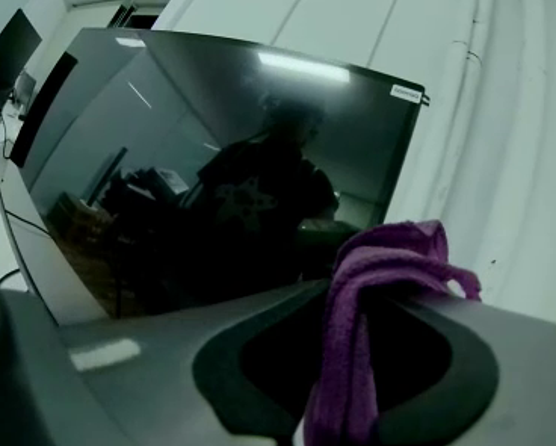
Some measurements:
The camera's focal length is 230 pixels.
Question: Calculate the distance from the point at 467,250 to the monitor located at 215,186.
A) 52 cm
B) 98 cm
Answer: A

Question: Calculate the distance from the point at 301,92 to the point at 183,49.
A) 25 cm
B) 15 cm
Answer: B

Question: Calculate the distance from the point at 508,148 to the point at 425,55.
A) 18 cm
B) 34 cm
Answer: B

